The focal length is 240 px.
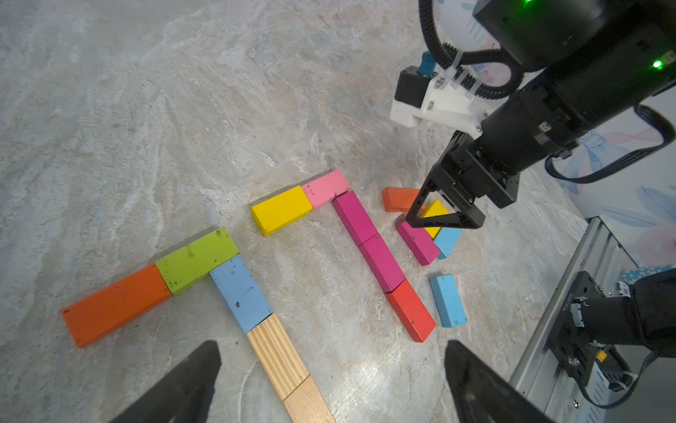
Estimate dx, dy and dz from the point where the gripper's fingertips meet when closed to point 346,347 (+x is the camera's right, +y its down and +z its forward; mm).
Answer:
(13, 74, 142)

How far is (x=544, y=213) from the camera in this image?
0.456 metres

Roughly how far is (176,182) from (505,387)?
272mm

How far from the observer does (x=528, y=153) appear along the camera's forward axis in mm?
193

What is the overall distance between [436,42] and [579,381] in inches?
17.72

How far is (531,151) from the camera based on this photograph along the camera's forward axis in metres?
0.191

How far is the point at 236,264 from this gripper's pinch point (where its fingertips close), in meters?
0.147

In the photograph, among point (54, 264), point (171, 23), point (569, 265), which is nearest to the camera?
point (54, 264)

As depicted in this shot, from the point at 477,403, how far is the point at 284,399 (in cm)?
16.8

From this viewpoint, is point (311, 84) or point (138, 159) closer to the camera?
point (138, 159)

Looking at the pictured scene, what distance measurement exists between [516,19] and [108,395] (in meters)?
0.362

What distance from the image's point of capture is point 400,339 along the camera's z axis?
0.857 ft

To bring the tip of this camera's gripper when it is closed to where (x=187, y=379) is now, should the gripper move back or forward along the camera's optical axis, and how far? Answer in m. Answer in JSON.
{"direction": "back", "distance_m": 0.022}

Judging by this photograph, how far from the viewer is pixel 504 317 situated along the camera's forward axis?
0.327 metres

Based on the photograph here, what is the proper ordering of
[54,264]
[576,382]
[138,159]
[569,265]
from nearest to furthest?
1. [54,264]
2. [138,159]
3. [576,382]
4. [569,265]

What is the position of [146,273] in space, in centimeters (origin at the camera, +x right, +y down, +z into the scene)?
(-14.8, 4.3, 18.8)

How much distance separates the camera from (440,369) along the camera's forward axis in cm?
26.7

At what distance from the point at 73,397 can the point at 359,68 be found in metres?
0.476

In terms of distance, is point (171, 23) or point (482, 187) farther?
point (171, 23)

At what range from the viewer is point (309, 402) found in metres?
0.198

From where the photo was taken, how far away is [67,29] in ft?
0.804

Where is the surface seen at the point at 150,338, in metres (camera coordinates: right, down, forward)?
(-0.144, 0.091, 0.186)

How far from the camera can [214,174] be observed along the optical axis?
249 mm

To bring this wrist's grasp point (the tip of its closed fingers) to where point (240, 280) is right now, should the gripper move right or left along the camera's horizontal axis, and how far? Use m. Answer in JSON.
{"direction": "left", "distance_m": 0.082}

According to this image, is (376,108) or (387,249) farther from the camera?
(376,108)

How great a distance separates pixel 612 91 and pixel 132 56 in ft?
1.385

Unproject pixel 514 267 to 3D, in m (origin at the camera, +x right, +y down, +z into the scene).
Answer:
(0.283, 0.076, 0.370)
